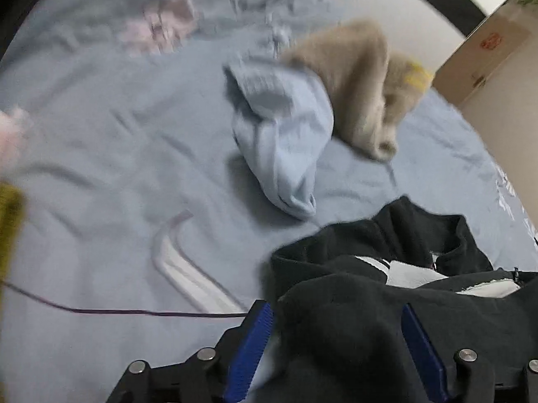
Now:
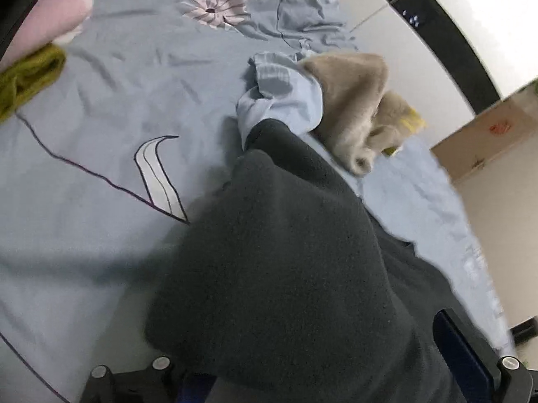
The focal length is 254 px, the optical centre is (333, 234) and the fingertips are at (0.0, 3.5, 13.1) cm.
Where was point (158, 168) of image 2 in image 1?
[187, 266]
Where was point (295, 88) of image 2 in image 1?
[294, 97]
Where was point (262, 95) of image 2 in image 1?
[259, 115]
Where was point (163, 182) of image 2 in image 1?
[200, 280]
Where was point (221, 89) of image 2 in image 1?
[209, 126]
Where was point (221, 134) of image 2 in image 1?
[232, 182]
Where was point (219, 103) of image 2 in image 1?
[214, 143]
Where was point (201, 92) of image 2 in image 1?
[189, 140]
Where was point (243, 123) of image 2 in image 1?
[255, 166]
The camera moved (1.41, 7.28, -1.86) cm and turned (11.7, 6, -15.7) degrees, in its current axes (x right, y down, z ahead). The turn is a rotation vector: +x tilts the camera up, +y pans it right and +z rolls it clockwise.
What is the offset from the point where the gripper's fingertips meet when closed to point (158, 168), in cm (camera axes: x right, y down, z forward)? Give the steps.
Same point in image 1: (187, 266)
Lens distortion: too large to triangulate
Depth: about 15.8 cm
Right of the camera: about -13.6 cm
Down from the camera: about -5.2 cm
Offset = (right, down, depth) - fingertips = (-13.6, -5.2, 15.8) - (0.0, 3.5, 13.1) = (-13.6, -8.7, 2.7) cm
Would the fingertips close on that exact spot? no
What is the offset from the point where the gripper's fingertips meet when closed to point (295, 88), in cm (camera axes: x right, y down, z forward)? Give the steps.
Same point in image 1: (294, 97)
Lens distortion: too large to triangulate
Depth: about 24.9 cm
Right of the camera: about -4.3 cm
Down from the camera: about -16.5 cm
Offset = (right, down, depth) - fingertips = (-4.3, -16.5, 24.9) - (0.0, 3.5, 13.1) = (-4.3, -20.0, 11.8) cm
Would the fingertips close on that exact spot? no
